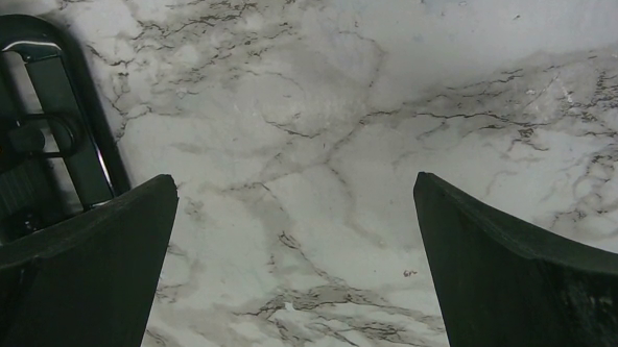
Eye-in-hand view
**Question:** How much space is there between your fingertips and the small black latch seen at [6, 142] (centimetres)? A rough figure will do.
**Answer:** Close to 19 cm.

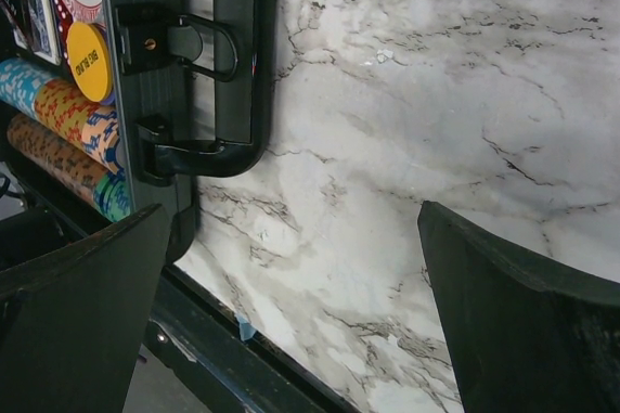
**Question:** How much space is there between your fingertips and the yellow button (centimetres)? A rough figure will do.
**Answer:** Close to 18 cm.

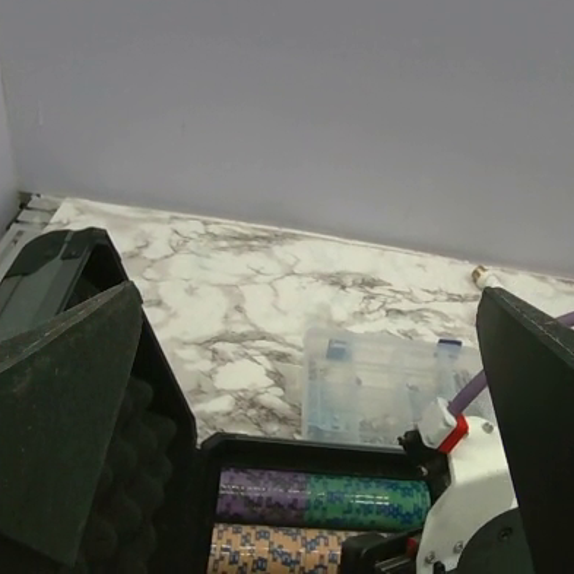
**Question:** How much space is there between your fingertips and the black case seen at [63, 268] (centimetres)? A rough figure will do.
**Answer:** Close to 21 cm.

